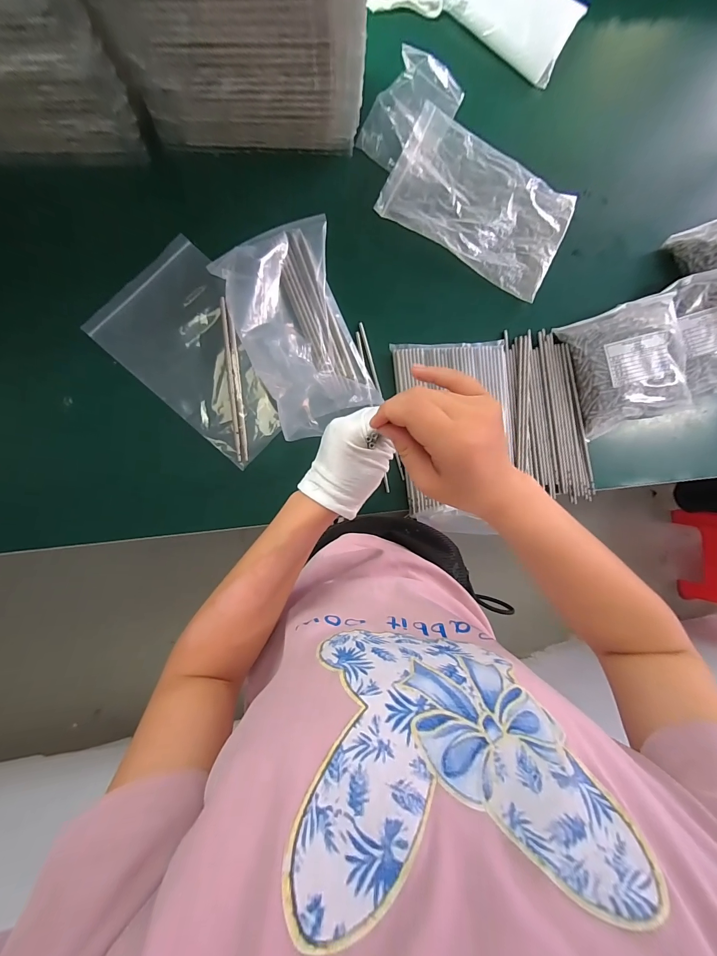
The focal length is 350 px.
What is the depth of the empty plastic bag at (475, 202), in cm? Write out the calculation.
Edge pixels: (398, 157), (557, 252)
True size ≈ 29.7 cm
Size in the image = √((557 − 398)² + (252 − 157)²) = 185 px
Depth = focal length × true size / size in the image = 350 × 29.7 / 185 = 56.2 cm
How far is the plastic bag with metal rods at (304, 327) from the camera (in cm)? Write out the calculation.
Edge pixels: (262, 233), (342, 416)
True size ≈ 28.8 cm
Size in the image = √((342 − 262)² + (416 − 233)²) = 200 px
Depth = focal length × true size / size in the image = 350 × 28.8 / 200 = 50.4 cm
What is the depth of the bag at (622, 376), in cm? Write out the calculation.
Edge pixels: (576, 382), (684, 348)
True size ≈ 18.4 cm
Size in the image = √((684 − 576)² + (382 − 348)²) = 113 px
Depth = focal length × true size / size in the image = 350 × 18.4 / 113 = 57.0 cm
